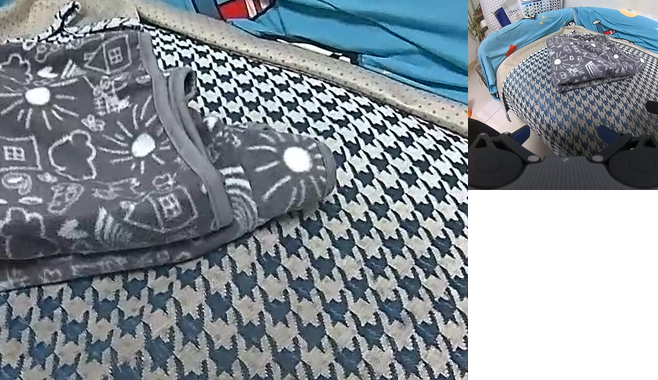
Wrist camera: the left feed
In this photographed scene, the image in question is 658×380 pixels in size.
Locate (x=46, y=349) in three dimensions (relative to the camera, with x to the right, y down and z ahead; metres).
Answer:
(-0.099, 0.083, 0.263)

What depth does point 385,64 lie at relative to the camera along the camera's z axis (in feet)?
1.64

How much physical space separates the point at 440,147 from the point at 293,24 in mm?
217

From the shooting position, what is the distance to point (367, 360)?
0.27 meters

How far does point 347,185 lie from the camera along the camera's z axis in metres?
0.38

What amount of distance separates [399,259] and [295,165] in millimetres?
87

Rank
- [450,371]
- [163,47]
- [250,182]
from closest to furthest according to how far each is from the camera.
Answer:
[450,371]
[250,182]
[163,47]

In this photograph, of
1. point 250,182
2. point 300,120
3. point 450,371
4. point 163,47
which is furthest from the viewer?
point 163,47

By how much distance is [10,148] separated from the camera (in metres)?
0.31

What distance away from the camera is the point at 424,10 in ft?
1.51

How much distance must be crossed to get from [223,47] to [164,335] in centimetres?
36.0

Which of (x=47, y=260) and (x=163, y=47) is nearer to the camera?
(x=47, y=260)

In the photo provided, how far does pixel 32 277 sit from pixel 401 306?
213 mm

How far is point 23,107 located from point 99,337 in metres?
0.16

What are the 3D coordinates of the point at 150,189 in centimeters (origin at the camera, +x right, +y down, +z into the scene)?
(-4.6, 0.0, 29.6)

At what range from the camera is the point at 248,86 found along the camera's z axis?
488 millimetres

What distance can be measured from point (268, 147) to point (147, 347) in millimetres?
137

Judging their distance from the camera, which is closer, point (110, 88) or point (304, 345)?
point (304, 345)

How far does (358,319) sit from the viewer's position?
288 mm

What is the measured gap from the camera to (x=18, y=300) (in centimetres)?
28.9

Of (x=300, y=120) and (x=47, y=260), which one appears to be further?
(x=300, y=120)

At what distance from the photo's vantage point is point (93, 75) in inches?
14.33

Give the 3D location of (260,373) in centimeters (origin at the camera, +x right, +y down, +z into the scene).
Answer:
(1.5, 9.1, 25.9)
